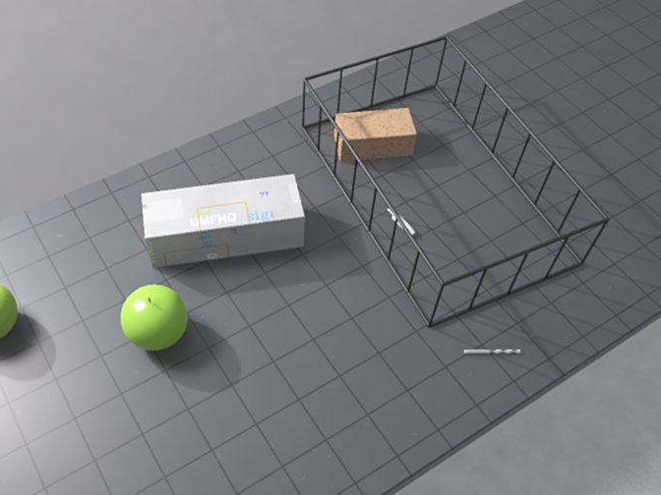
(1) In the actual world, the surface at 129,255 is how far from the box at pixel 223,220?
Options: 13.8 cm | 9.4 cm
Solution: 13.8 cm
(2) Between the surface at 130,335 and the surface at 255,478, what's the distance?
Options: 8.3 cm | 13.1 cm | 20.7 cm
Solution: 20.7 cm
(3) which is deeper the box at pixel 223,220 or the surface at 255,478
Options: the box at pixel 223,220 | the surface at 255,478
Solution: the box at pixel 223,220
